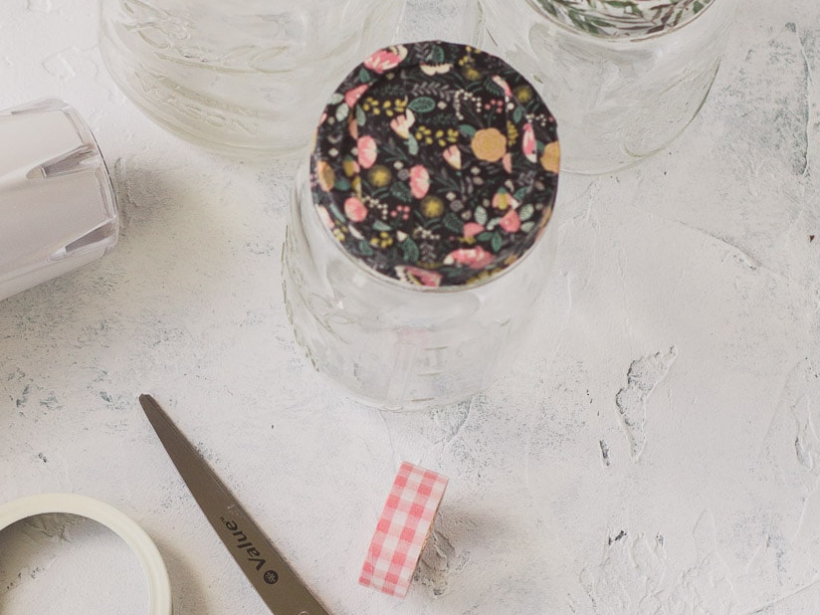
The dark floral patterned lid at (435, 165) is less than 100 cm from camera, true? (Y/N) Y
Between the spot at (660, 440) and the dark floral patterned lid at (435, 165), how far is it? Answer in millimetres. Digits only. 160
